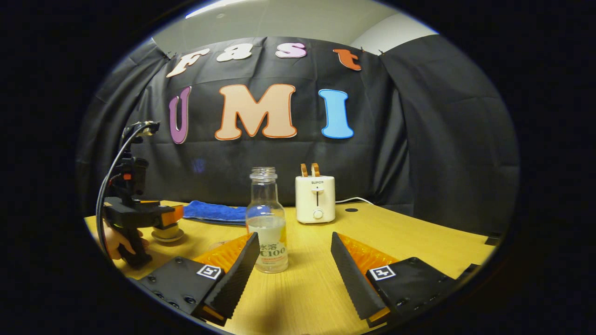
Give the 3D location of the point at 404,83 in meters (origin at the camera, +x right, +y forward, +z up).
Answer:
(0.653, 0.583, 0.615)

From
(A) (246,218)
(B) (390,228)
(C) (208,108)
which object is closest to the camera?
(A) (246,218)

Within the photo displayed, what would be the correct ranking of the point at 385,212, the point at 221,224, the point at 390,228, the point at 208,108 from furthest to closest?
the point at 208,108
the point at 385,212
the point at 221,224
the point at 390,228

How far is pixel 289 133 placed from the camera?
2.068ft

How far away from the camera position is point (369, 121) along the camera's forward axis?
2.203ft

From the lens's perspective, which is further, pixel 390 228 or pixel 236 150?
pixel 236 150

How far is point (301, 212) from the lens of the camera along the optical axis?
44.5 centimetres

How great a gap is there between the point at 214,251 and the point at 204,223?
15.91 inches

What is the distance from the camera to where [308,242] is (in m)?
0.325

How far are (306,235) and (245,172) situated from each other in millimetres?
413

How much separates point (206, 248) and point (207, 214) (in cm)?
18.3

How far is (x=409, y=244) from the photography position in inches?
9.17

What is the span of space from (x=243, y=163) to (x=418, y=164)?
87.2cm

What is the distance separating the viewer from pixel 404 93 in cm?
60.6

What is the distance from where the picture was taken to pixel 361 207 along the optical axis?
23.98 inches

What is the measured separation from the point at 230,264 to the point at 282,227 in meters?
0.134

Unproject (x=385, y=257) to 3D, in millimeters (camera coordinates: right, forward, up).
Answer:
(68, 82, -76)

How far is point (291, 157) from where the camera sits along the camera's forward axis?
64.4 cm

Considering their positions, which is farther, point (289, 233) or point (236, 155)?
point (236, 155)

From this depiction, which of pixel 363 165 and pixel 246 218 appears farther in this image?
pixel 363 165

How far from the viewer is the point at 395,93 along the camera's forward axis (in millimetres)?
667

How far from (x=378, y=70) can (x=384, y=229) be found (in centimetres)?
105.4

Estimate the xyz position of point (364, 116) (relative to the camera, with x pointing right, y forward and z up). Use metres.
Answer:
(0.344, 0.673, 0.327)
